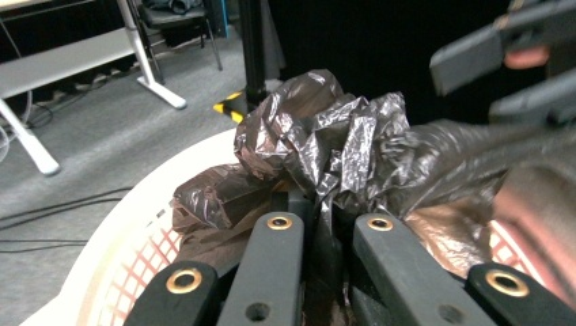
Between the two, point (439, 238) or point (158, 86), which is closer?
point (439, 238)

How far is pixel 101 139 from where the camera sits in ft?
5.332

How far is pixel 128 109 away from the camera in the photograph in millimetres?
1830

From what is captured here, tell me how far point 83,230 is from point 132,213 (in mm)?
1290

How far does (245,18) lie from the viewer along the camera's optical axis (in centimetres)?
139.6

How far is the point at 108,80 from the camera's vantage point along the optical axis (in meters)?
2.067

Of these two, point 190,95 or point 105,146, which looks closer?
point 105,146

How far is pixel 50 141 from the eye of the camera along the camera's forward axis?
1.602m

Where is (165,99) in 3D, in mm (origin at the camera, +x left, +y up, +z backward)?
(788, 407, -1885)

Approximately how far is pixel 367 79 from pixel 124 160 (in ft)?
4.132

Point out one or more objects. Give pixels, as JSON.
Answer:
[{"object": "bag", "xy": [326, 136]}]

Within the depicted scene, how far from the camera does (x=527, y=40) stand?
0.552 ft

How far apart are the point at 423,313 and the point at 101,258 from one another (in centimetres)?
17.7

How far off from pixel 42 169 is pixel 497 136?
71.44 inches

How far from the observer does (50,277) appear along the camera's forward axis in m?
1.069

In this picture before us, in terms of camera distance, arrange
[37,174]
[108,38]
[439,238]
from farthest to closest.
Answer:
1. [108,38]
2. [37,174]
3. [439,238]

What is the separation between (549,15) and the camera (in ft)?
0.522

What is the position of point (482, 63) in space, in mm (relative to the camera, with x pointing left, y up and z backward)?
(-121, 62, -182)
